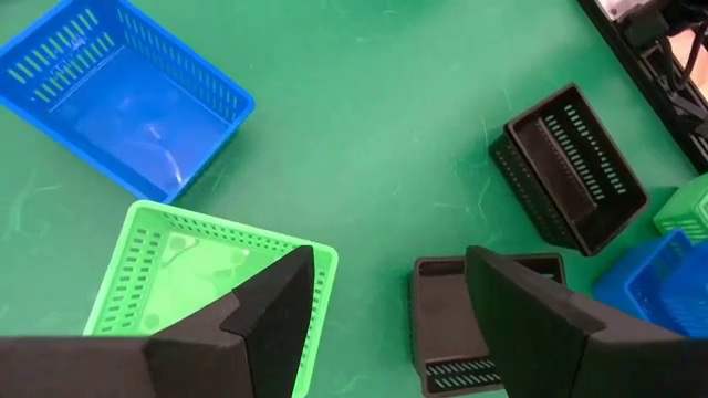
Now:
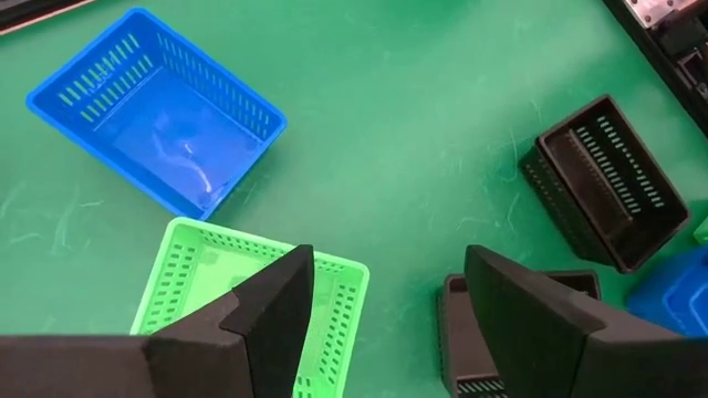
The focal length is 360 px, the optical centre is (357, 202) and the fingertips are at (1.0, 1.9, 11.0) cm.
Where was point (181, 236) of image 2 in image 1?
[144, 219]
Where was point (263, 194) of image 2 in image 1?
[232, 177]
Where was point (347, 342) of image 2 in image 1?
[317, 325]
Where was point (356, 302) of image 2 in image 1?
[325, 286]
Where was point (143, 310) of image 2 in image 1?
[103, 295]
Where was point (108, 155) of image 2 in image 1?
[66, 136]
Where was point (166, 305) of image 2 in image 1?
[130, 291]
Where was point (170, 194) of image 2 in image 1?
[133, 177]
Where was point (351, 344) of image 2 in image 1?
[320, 328]
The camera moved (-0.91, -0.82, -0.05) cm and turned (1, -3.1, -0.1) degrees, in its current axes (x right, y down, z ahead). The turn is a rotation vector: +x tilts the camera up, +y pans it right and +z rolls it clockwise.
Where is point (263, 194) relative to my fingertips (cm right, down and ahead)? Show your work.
Same point in image 1: (232, 177)
Lens distortion: small, but the parallax is too slight for a reliable depth
Depth ≈ 33.1 cm
Right of the camera = (x − centre x) × depth ÷ focal length = (263 − 357) × 33.1 ÷ 360 = -8.6 cm
Down from the camera = (y − centre y) × depth ÷ focal length = (194 − 202) × 33.1 ÷ 360 = -0.7 cm
From the fingertips = (right, down, depth) − fingertips = (-8.6, -0.7, 33.1) − (1.0, 1.9, 11.0) = (-9.6, -2.6, 22.1) cm
Between the fingers? no
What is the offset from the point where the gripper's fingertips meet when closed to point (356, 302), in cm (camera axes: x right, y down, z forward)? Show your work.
Same point in image 1: (325, 286)
Lens distortion: small
Without the rotation = (325, 286) rotated by (-1, 3.1, 0.1) degrees = (344, 292)
Shift in x = 344 − 356 = -12 px
Pixels from centre = 344 − 357 = -13 px
Depth = (focal length × move right − pixels from centre × move ahead) ÷ shift = (360 × (-0.91) − (-13) × (-0.05)) ÷ (-12) = (-327.6 − 0.65) ÷ (-12) = -328.25 ÷ (-12) = 27.4 cm
Right of the camera = (x − centre x) × depth ÷ focal length = (356 − 357) × 27.4 ÷ 360 = -0.1 cm
Down from the camera = (y − centre y) × depth ÷ focal length = (302 − 202) × 27.4 ÷ 360 = 7.6 cm
From the fingertips = (right, down, depth) − fingertips = (-0.1, 7.6, 27.4) − (1.0, 1.9, 11.0) = (-1.1, 5.7, 16.4) cm
Between the fingers? no
